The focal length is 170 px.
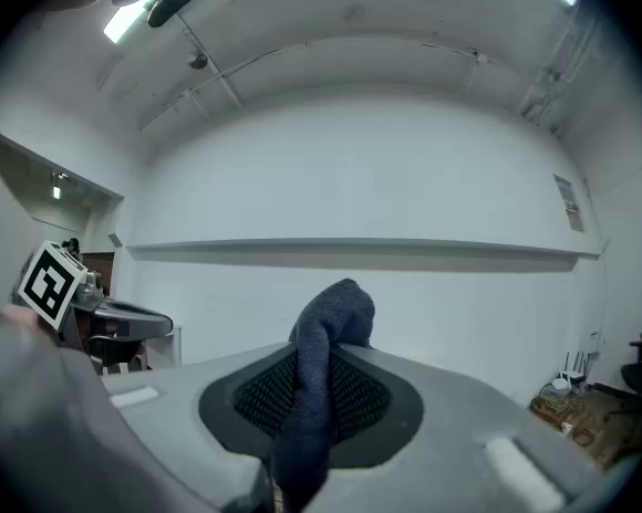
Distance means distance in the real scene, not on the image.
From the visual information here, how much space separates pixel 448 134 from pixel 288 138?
120.0cm

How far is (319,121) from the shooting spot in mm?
1089

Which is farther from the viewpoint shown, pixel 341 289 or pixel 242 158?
pixel 242 158

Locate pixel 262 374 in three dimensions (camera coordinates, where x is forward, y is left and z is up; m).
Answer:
(0.065, 0.027, -0.055)

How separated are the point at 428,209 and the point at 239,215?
1168 mm

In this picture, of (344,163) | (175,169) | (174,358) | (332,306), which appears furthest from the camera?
(175,169)

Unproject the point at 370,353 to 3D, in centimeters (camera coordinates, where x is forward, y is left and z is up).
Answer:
(8.7, -2.9, -5.7)

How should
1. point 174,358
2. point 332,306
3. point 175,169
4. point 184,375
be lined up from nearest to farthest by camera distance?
point 184,375 → point 332,306 → point 174,358 → point 175,169

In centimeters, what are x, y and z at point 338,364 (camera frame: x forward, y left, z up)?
(8.6, -1.0, -6.2)

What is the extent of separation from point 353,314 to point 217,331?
4.568 ft

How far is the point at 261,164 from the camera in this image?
1090 millimetres

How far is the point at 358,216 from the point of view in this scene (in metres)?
0.895

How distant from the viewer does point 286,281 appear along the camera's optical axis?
1.068 m

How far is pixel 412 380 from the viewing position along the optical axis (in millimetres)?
56

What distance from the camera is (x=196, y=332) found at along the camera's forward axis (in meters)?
1.125

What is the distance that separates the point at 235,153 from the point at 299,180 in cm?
71.1

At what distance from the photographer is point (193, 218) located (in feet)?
3.711

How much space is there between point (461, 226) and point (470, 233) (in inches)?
2.95

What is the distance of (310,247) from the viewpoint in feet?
3.538

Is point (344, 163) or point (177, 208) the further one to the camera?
point (177, 208)

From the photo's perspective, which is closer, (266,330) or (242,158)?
(266,330)

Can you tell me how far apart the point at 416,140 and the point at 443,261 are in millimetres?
829

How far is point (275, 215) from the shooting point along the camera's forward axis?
98.6 cm
